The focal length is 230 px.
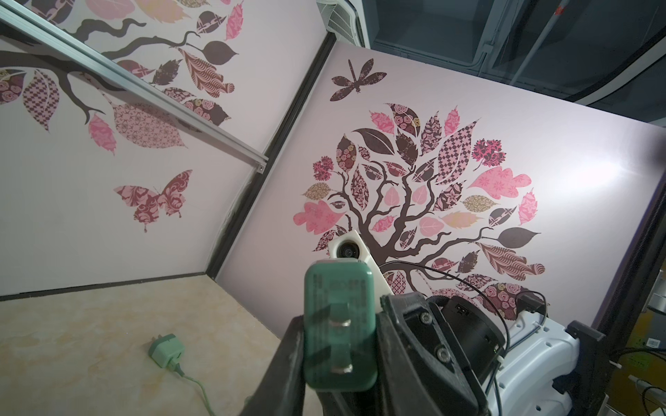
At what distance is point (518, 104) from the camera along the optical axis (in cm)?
67.1

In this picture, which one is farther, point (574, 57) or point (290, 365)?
point (574, 57)

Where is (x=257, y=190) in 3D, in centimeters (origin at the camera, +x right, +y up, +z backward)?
(-29.7, 2.5, -87.1)

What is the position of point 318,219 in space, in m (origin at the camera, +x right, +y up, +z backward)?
(-0.062, -0.069, -0.791)

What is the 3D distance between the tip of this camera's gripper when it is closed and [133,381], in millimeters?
504

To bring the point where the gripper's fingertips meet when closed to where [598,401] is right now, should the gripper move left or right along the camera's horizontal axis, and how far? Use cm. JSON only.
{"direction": "right", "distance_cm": 31.9}

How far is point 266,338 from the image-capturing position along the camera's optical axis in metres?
0.646

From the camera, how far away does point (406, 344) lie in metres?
0.105

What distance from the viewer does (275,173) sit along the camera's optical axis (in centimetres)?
87.7

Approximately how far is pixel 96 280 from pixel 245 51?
65.3cm

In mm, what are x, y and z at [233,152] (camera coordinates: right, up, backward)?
(-337, 139, -763)

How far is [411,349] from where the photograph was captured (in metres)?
0.106

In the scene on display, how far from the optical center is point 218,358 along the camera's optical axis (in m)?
0.511

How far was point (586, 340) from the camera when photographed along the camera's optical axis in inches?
11.16

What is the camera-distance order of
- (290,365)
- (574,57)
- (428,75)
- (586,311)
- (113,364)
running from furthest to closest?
(574,57)
(428,75)
(586,311)
(113,364)
(290,365)

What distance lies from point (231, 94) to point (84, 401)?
2.106 feet

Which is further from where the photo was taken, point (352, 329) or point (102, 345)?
point (102, 345)

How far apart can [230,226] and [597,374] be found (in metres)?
0.924

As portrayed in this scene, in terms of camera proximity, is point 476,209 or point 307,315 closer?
point 307,315

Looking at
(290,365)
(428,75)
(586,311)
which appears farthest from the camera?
(428,75)

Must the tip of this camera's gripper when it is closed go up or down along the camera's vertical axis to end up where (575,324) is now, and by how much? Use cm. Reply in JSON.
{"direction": "down", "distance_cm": 10.3}

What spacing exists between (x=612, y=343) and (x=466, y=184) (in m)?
0.446

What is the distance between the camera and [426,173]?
71.3 cm

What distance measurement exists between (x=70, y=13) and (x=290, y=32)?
51.5 cm

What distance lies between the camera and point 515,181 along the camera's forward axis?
2.097 ft

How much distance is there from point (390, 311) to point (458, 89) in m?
0.804

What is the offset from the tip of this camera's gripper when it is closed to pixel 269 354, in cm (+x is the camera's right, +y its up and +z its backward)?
(-17.4, -32.7, -50.6)
